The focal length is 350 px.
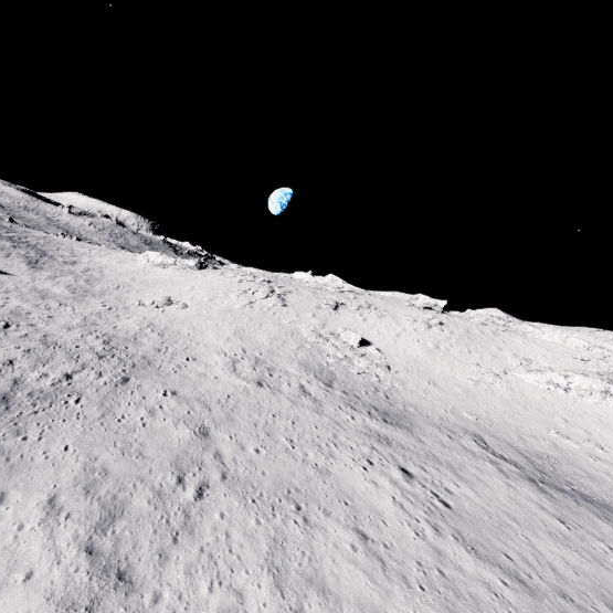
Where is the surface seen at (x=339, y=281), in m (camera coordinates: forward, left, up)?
(63.19, -5.96, 4.45)

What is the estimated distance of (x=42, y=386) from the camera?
57.7ft

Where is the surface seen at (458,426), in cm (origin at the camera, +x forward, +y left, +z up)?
(2659, -1148, -910)

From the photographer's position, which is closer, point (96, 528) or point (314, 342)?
point (96, 528)

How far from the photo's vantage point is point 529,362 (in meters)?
40.0

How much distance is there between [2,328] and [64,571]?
2005 centimetres

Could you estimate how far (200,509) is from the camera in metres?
12.4

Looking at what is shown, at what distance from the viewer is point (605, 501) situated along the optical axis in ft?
66.6

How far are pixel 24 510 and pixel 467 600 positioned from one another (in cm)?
1393

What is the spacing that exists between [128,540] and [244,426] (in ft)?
26.6

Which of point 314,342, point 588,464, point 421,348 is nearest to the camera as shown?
point 588,464

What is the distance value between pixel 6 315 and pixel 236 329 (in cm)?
1808

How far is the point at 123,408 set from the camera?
57.3ft

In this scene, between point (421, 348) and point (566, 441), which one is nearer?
point (566, 441)

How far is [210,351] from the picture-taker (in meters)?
29.4

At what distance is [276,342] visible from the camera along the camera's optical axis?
34.7 m

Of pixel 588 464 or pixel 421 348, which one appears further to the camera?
pixel 421 348

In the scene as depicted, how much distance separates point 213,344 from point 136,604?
2329 centimetres

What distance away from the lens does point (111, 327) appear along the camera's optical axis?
29629 mm

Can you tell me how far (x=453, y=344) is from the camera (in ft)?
138

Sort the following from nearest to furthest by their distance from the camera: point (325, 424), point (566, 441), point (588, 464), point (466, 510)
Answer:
1. point (466, 510)
2. point (325, 424)
3. point (588, 464)
4. point (566, 441)

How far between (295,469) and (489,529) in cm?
844

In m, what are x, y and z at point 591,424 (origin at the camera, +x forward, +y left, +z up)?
(30.56, -24.71, -10.29)
